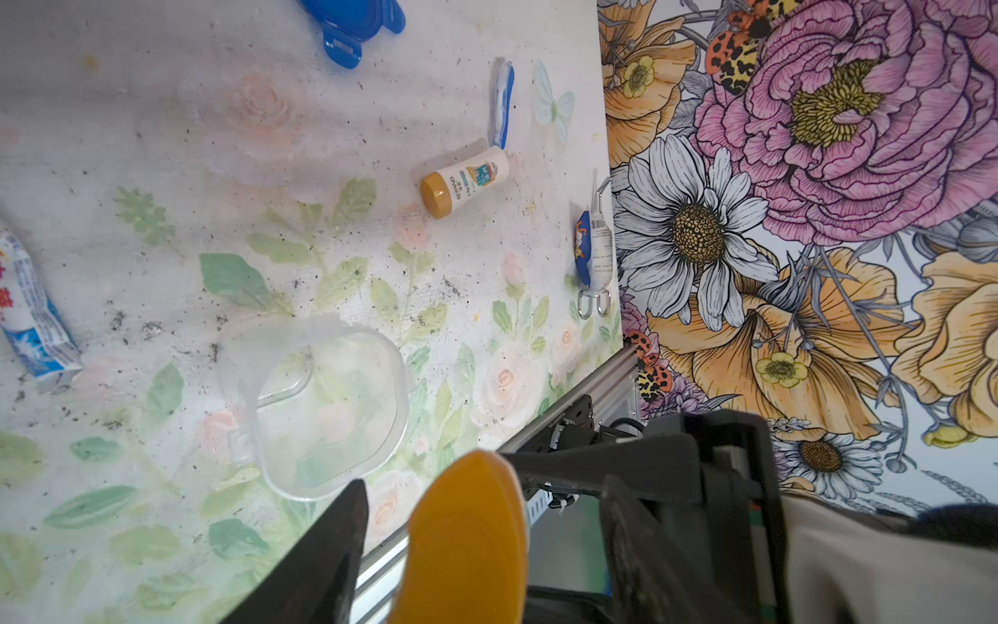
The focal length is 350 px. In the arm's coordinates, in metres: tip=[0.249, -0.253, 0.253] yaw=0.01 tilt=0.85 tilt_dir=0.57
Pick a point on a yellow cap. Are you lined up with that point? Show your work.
Yellow cap: pixel (465, 566)
Going straight down, the gripper lands at: (268, 358)
Gap right in the picture ≈ -0.024 m, ignoring height (the point only appears right of the landing spot because of the viewpoint)
Gap up in the picture ≈ 0.005 m, ignoring height (the point only appears below the landing spot because of the viewpoint)
Picture right, in the arm's axes = (cos(yaw), sin(yaw)) = (cos(0.01), sin(0.01)) = (1.000, 0.010)
Picture up, in the arm's axes = (-sin(yaw), cos(yaw)) = (-0.010, 1.000)
Move = gap right × picture right + gap up × picture up = -0.024 × (1.000, 0.010) + 0.005 × (-0.010, 1.000) = (-0.024, 0.005) m
New position = tip + move = (0.249, -0.253) + (-0.024, 0.005) = (0.225, -0.248) m
Length of the move = √((-0.024)² + 0.005²) = 0.025 m
Lined up (within 0.02 m)? 0.025 ≥ 0.02, so no
